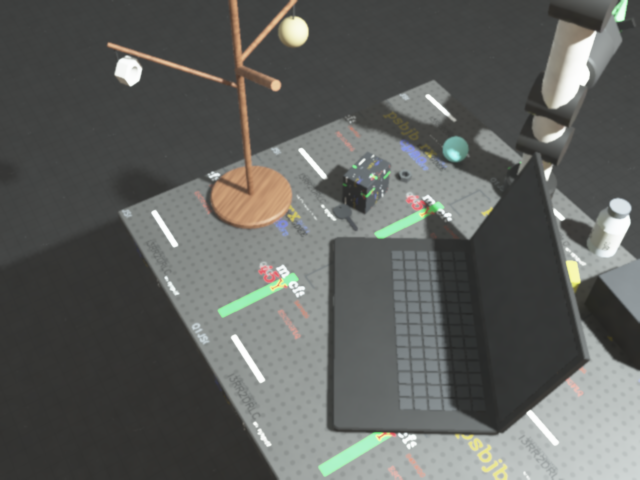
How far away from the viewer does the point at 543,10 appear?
9.929 feet

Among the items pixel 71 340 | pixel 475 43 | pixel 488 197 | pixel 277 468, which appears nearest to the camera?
pixel 277 468

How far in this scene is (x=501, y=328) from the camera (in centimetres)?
98.4

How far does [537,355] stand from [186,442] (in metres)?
1.174

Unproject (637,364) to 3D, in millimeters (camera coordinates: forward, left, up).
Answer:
(1007, -434, -170)

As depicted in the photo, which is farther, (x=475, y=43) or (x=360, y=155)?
(x=475, y=43)

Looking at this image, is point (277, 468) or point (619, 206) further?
point (619, 206)

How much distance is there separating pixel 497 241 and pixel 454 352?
6.73 inches

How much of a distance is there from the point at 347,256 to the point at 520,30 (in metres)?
2.151

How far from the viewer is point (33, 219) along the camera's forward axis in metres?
2.290

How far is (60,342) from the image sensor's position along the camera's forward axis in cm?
201.0

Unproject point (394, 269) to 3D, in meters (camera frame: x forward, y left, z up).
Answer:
(1.101, -0.111, -0.044)

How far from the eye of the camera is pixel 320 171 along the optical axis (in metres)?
1.247

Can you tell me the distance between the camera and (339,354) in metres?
1.009

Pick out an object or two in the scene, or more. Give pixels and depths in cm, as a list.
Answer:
- nut (128, 70): 98.5 cm
- laptop (456, 322): 104.2 cm

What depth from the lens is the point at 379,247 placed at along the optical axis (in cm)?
112.8

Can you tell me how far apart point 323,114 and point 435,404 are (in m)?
1.781

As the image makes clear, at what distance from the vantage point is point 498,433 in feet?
3.101
